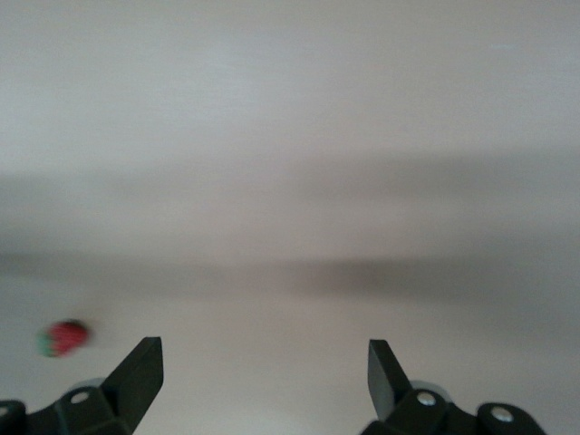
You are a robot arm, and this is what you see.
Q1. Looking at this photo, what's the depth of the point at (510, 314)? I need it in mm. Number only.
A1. 280

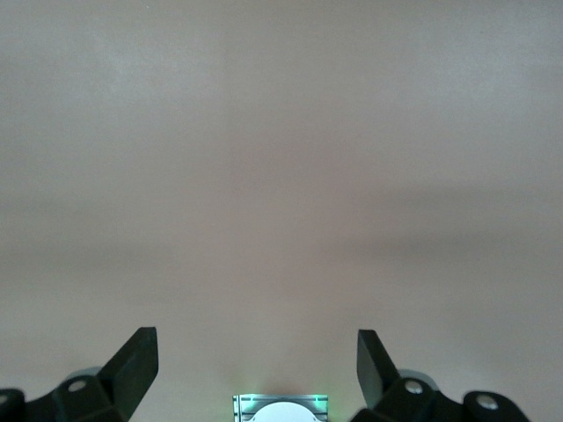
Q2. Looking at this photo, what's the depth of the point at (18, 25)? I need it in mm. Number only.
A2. 504

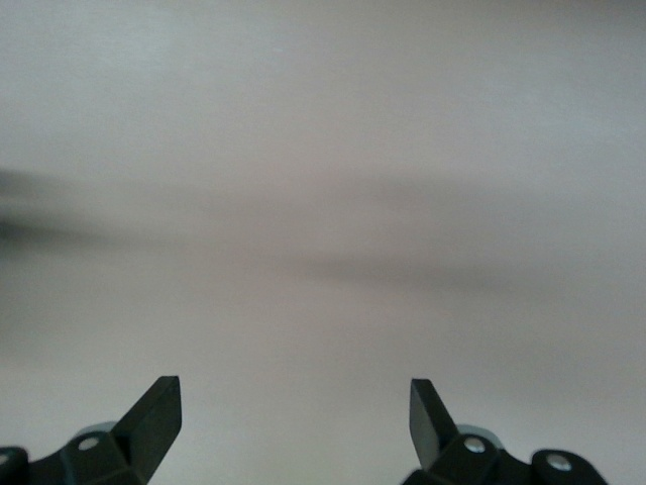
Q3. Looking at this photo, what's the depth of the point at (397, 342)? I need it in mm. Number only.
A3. 530

